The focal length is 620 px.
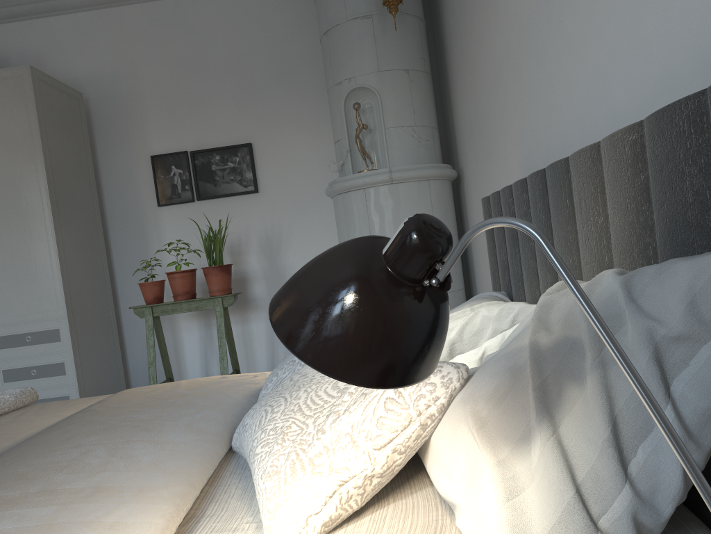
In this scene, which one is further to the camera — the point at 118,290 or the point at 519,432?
the point at 118,290

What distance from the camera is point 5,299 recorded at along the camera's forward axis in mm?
3446

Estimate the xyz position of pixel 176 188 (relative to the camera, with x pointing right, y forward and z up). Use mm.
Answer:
(-1202, 4122, 603)

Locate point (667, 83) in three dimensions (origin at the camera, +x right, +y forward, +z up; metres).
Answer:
(0.56, 1.11, 0.35)

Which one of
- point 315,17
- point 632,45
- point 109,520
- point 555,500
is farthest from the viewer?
point 315,17

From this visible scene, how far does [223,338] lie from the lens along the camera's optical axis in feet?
11.8

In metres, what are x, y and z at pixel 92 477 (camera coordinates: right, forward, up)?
(-0.44, 1.04, -0.33)

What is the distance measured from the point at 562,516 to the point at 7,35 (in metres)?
4.71

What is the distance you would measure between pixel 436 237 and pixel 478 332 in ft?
2.75

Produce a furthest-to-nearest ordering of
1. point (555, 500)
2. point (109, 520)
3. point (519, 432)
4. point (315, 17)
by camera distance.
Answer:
point (315, 17), point (109, 520), point (519, 432), point (555, 500)

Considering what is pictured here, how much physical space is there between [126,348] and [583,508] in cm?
399

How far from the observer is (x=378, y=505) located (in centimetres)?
93

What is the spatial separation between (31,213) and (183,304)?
97 centimetres

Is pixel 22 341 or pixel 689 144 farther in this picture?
pixel 22 341

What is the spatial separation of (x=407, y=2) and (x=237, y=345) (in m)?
2.38

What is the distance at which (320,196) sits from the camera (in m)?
4.11

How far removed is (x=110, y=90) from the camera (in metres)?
4.12

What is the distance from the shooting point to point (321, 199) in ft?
13.5

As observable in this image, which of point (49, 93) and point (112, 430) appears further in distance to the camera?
point (49, 93)

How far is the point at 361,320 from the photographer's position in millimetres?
463

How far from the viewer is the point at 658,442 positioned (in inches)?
26.0

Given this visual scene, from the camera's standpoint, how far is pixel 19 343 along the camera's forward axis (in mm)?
3456

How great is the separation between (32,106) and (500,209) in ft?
9.13
